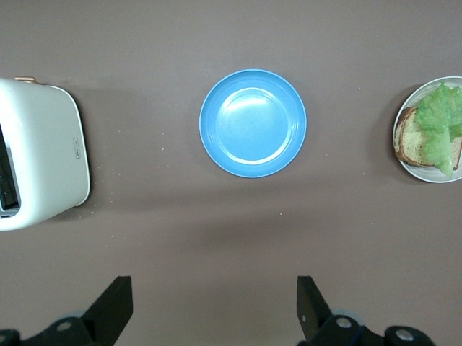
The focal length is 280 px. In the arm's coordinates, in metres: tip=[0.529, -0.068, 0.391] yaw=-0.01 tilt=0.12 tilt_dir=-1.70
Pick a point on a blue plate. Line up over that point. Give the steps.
Blue plate: at (253, 120)
Spot straight below the gripper: (230, 167)
Error right in the image ≈ 0.044 m
Error up in the image ≈ 0.087 m
Image right, in the arm's axes = (cos(yaw), sin(yaw)) = (cos(-0.01), sin(-0.01)) = (1.000, -0.010)
Image up, in the arm's axes = (-sin(yaw), cos(yaw)) = (0.010, 1.000)
Move = error right · image right + error up · image up = 0.044 · (1.000, -0.010) + 0.087 · (0.010, 1.000) = (0.045, 0.087) m
Target = tip + move = (0.529, -0.068) + (0.045, 0.087) = (0.574, 0.019) m
Distance to move = √(0.045² + 0.087²) = 0.098 m
Lined up before moving (within 0.02 m)? 0.098 ≥ 0.02, so no
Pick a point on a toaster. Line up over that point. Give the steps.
Toaster: at (44, 162)
Spot straight below the gripper: (230, 167)
Error right in the image ≈ -0.276 m
Error up in the image ≈ 0.034 m
Image right, in the arm's axes = (cos(yaw), sin(yaw)) = (cos(-0.01), sin(-0.01)) = (1.000, -0.010)
Image up, in the arm's axes = (-sin(yaw), cos(yaw)) = (0.010, 1.000)
Move = error right · image right + error up · image up = -0.276 · (1.000, -0.010) + 0.034 · (0.010, 1.000) = (-0.276, 0.037) m
Target = tip + move = (0.529, -0.068) + (-0.276, 0.037) = (0.253, -0.031) m
Distance to move = √((-0.276)² + 0.037²) = 0.278 m
Lined up before moving (within 0.02 m)? 0.278 ≥ 0.02, so no
